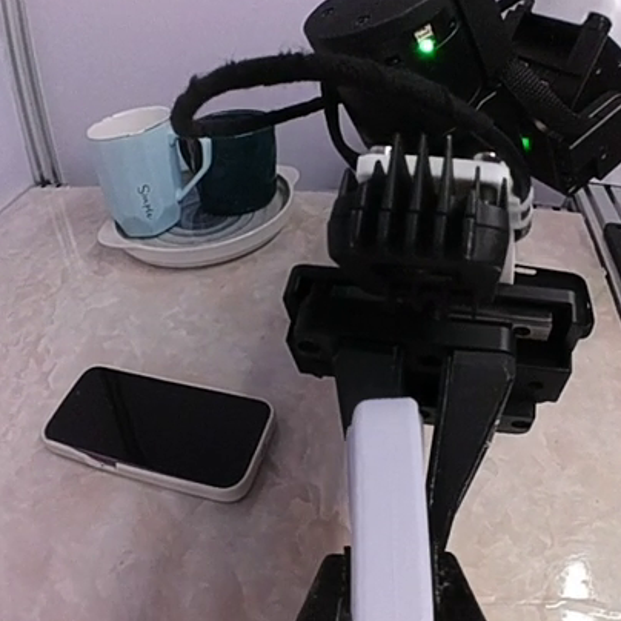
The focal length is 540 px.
Operator: Of the phone and the mug located at (137, 160), which is nearer to your fingertips? Return JSON.
Robot: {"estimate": "phone"}
